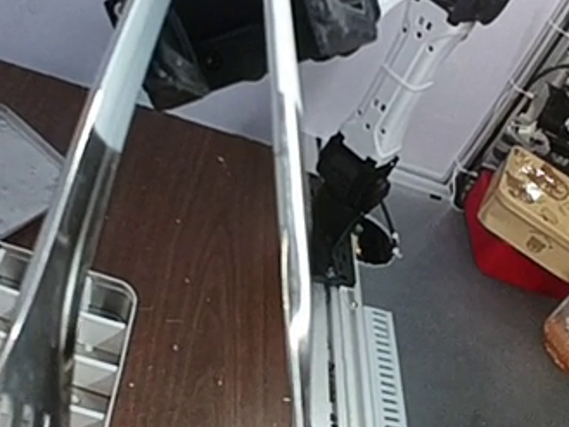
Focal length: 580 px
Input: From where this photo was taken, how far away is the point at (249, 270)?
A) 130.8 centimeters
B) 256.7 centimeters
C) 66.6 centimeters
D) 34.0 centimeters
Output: C
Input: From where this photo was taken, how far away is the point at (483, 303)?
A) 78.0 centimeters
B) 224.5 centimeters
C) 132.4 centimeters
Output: A
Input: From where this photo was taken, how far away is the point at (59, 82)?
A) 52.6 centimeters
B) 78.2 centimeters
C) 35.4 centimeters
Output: B
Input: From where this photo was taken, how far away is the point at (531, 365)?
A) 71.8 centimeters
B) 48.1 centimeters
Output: A
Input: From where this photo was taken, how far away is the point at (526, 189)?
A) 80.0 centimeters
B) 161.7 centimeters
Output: A
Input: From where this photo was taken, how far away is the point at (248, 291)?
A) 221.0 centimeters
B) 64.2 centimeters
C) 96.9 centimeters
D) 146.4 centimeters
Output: B
